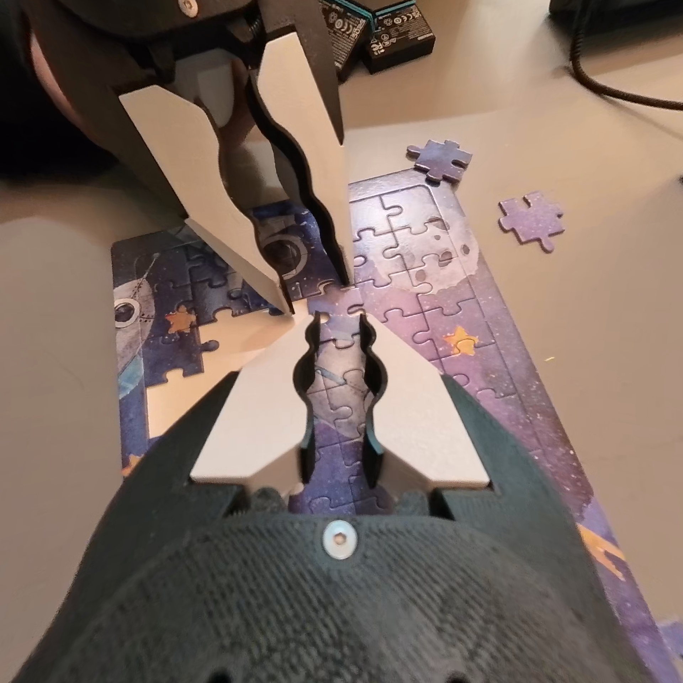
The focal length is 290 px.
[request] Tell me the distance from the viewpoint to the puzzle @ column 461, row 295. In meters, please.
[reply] 0.160
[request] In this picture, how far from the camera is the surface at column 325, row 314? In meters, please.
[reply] 0.160
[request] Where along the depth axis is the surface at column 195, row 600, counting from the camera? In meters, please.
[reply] 0.043
